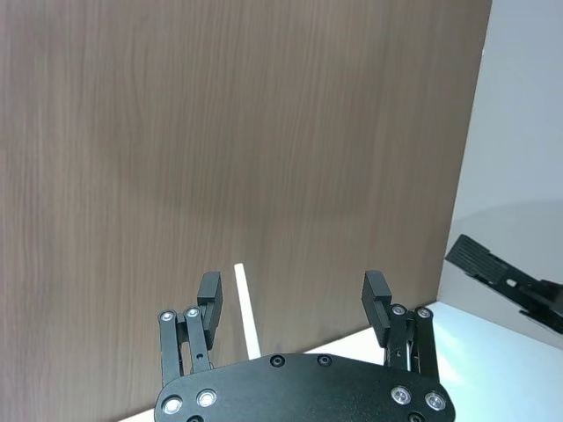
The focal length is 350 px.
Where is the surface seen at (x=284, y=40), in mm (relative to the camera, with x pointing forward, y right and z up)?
(366, 4, 182)

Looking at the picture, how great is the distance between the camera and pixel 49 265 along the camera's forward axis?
27.3cm

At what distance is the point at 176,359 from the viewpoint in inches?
5.42

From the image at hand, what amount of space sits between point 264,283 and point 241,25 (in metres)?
0.284

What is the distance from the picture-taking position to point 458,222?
0.704 metres

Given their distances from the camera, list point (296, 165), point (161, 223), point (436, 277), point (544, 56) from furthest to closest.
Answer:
point (436, 277) → point (544, 56) → point (296, 165) → point (161, 223)

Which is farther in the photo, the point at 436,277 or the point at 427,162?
the point at 436,277

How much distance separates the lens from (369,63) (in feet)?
1.479

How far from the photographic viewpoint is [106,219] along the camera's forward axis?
29.4 cm

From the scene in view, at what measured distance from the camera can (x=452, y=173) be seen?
68.3 cm

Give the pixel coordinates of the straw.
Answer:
(248, 309)

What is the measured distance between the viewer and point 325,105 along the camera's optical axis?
0.423 m

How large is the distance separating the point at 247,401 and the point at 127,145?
250 millimetres

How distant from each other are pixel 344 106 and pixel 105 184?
0.297 metres

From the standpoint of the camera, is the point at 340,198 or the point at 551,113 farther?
the point at 551,113

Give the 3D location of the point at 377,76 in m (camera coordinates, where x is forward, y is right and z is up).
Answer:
(0.466, 0.131, 0.185)

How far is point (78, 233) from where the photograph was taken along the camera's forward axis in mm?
282

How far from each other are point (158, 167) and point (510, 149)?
611 millimetres
